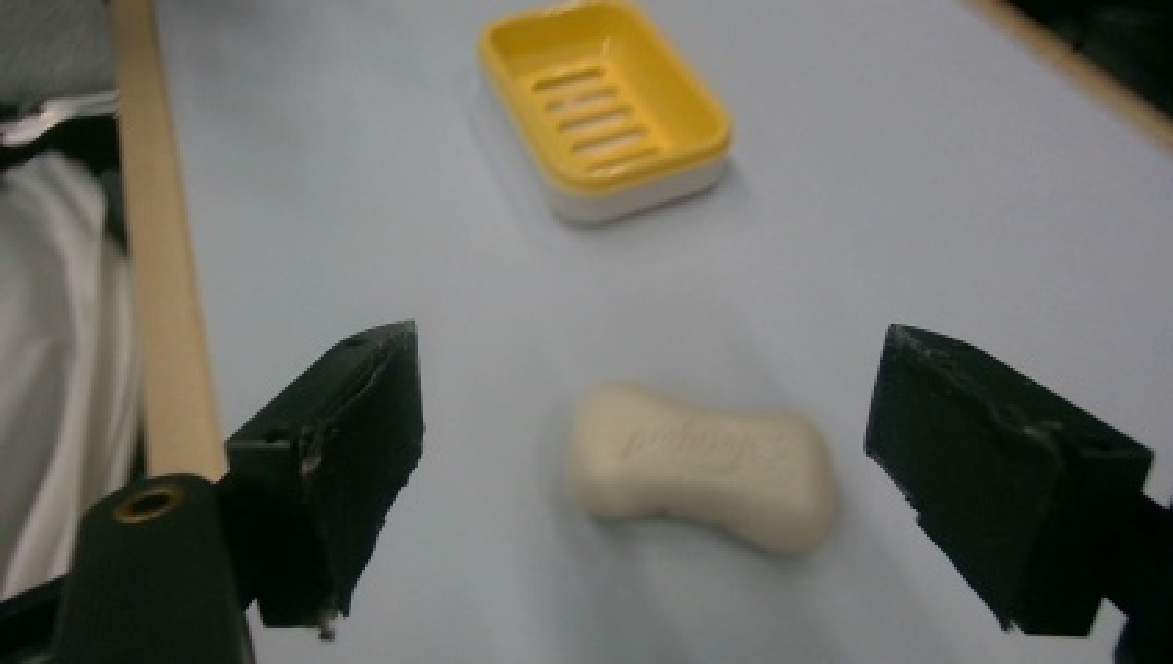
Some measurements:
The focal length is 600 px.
At full length, the soap at (723,468) measures close to 90 mm.
